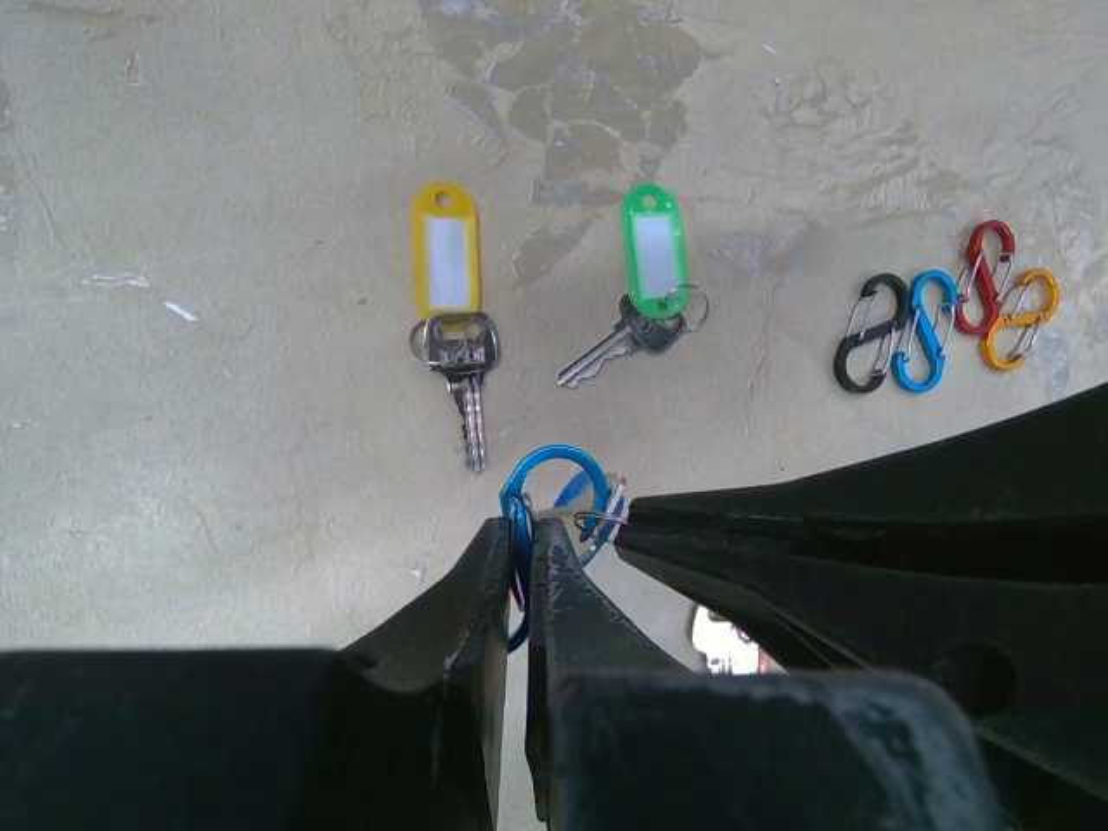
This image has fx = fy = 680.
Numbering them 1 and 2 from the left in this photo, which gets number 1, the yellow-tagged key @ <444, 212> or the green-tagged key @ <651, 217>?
the yellow-tagged key

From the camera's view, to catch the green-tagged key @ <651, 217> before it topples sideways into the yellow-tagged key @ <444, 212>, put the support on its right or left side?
left

